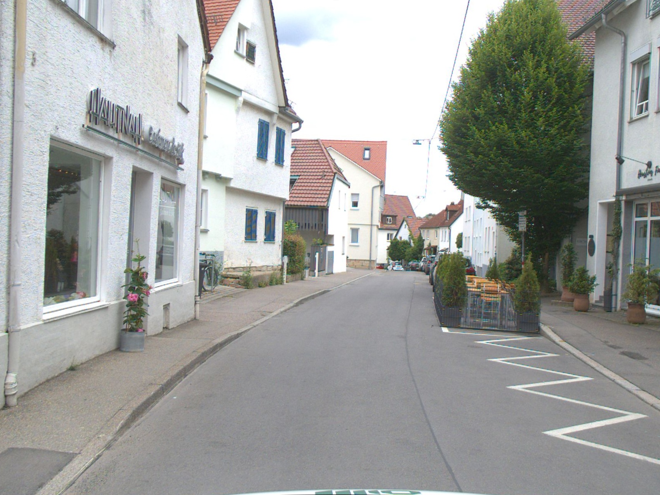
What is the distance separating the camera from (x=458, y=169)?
22566mm

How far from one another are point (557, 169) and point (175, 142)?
13.9 metres

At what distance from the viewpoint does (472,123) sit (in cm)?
2188

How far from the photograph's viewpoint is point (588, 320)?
15047 millimetres

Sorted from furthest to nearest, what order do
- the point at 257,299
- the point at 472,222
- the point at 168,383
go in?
the point at 472,222 → the point at 257,299 → the point at 168,383

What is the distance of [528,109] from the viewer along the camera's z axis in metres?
20.8

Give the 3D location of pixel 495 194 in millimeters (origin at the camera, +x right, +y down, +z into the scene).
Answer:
(5401, -1667, 21758)

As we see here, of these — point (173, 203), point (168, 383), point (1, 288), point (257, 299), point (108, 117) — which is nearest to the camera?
point (1, 288)

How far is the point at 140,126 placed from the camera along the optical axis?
8724 mm

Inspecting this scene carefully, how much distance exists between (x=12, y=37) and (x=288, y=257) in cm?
2301

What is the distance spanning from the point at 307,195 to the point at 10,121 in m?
34.3

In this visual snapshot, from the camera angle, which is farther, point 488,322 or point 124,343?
point 488,322

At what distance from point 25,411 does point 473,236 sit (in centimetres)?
5596

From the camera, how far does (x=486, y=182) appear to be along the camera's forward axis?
847 inches

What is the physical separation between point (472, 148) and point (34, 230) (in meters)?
17.6

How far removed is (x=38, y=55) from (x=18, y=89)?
48cm

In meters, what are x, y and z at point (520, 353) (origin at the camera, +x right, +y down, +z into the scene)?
(3.02, 1.60, 10.55)

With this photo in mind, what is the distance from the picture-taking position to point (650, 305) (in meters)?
14.6

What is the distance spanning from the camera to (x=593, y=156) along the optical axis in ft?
65.2

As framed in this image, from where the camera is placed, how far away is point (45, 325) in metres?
6.26

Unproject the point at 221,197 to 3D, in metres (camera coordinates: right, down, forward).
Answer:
(-3.45, -1.51, 21.28)

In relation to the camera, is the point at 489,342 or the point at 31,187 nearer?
the point at 31,187

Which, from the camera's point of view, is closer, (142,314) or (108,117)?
(108,117)
